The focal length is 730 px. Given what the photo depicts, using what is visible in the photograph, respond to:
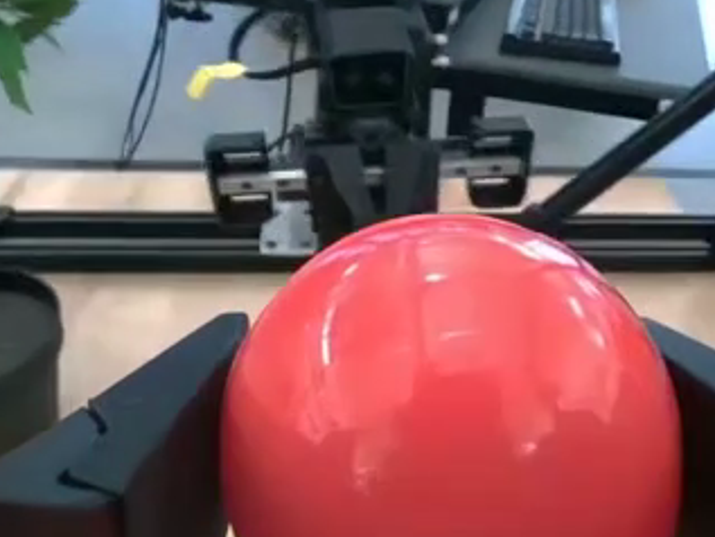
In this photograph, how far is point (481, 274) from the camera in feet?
0.25

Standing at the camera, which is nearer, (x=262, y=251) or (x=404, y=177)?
(x=404, y=177)

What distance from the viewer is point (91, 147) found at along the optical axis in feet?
8.39

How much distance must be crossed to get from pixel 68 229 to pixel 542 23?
0.66 m

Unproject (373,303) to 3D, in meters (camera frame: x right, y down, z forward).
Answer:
(0.002, 0.004, 0.076)

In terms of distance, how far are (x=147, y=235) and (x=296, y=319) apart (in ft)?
2.07

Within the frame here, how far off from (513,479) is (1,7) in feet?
1.06

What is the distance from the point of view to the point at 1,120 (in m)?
2.72

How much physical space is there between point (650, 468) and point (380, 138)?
1.091 feet

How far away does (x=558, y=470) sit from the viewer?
2.69 inches

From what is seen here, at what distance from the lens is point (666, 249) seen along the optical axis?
686 millimetres

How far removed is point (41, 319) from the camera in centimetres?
46.8

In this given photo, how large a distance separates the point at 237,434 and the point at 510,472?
29 millimetres

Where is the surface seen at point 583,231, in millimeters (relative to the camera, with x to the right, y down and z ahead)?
(221, -37, 705)

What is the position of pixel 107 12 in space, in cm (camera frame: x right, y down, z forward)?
(-128.9, -132.2, 373.2)

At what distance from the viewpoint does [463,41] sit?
98.4cm

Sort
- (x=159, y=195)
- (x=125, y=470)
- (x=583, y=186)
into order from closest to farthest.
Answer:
(x=125, y=470) → (x=583, y=186) → (x=159, y=195)

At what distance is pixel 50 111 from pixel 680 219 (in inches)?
102.52

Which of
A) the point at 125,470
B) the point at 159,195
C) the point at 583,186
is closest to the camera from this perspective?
the point at 125,470

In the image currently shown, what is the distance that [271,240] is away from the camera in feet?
2.19

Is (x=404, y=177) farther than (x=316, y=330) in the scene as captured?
Yes

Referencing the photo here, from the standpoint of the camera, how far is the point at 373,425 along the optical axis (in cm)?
6.9

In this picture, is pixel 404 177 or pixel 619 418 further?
pixel 404 177
